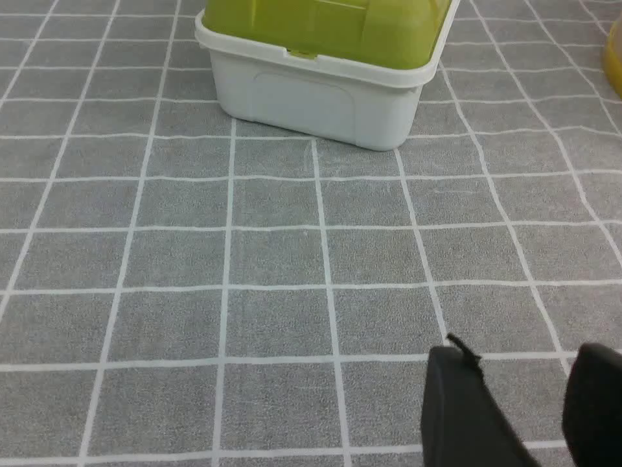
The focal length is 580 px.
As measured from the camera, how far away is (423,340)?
0.934 feet

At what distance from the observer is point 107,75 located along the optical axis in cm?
43.5

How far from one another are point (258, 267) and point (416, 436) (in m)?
0.116

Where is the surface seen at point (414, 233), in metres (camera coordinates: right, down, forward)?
(0.060, 0.000, 0.338)

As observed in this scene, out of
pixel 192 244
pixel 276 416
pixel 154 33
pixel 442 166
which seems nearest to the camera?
pixel 276 416

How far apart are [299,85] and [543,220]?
0.553 ft

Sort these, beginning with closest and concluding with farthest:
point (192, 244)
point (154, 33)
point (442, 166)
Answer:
point (192, 244)
point (442, 166)
point (154, 33)

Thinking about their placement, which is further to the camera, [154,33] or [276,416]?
[154,33]

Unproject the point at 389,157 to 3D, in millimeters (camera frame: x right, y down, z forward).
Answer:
(51, -50, 389)

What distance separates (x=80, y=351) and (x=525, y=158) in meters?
0.303

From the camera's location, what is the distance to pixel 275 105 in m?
0.383

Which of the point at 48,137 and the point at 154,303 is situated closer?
the point at 154,303

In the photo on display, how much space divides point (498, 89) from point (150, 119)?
10.54 inches

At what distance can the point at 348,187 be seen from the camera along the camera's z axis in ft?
1.195

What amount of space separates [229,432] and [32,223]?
16.7cm

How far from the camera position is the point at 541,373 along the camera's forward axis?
10.91 inches

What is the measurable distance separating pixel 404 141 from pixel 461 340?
0.526 feet

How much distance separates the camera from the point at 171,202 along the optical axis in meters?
0.341

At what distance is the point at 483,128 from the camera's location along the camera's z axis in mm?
424

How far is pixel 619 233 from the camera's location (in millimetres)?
353

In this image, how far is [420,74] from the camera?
1.094ft

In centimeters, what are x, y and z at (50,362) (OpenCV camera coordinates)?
(-11.6, 5.8, 25.7)
